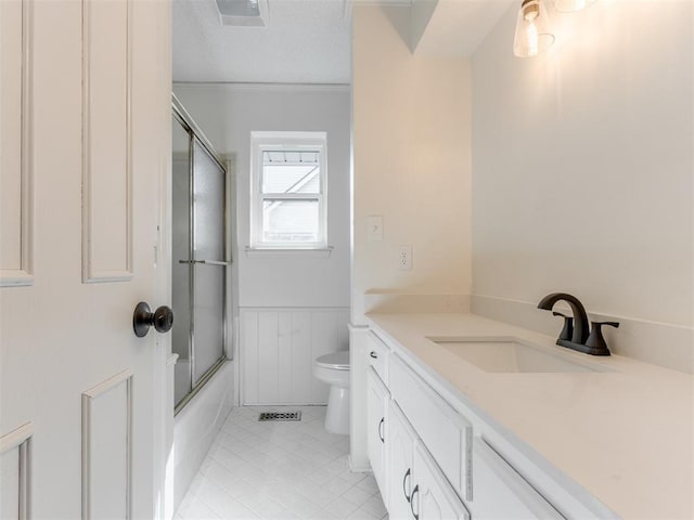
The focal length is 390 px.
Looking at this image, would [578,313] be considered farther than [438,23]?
No

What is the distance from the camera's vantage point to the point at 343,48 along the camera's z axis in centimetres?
234

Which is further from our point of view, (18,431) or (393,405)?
(393,405)

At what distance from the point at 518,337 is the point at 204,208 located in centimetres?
194

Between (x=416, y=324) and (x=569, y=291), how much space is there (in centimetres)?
53

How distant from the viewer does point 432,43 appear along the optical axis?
1.76 m

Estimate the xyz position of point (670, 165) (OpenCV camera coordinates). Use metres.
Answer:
(0.70, -0.21, 0.84)

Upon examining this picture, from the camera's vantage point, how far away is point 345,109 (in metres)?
2.86

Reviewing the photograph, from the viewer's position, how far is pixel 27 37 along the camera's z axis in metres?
0.47

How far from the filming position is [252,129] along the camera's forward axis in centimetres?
284

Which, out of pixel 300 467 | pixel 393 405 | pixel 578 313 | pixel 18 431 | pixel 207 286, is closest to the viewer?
pixel 18 431

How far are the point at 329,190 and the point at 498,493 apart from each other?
2.47m

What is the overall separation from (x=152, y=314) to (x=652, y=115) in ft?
3.85

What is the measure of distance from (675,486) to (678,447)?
0.11 m

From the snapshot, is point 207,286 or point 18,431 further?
point 207,286

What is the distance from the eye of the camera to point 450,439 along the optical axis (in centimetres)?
75

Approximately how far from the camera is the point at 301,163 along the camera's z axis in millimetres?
3000

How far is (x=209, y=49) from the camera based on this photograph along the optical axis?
2363mm

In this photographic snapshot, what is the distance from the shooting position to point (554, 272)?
48.9 inches

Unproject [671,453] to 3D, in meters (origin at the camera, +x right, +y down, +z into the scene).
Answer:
(0.37, 0.22, 0.45)

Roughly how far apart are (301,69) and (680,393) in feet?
8.53

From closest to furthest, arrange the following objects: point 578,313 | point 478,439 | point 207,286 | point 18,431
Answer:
point 18,431
point 478,439
point 578,313
point 207,286

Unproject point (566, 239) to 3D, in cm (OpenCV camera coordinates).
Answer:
(67, -6, 118)
